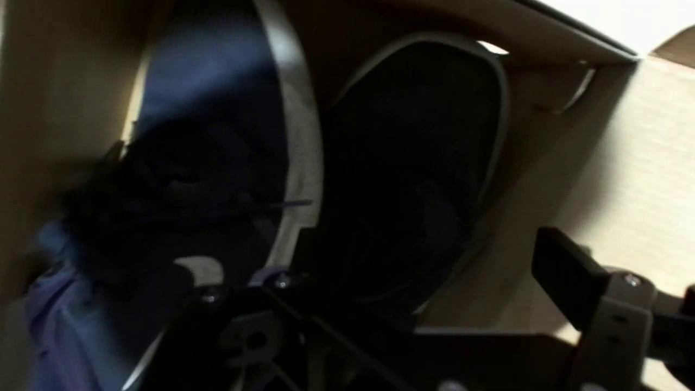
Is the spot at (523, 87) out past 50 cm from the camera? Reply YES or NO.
NO

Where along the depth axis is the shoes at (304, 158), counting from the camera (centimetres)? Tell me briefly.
It's roughly 19.6 cm from the lens.

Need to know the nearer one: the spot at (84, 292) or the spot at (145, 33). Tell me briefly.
The spot at (84, 292) is in front.

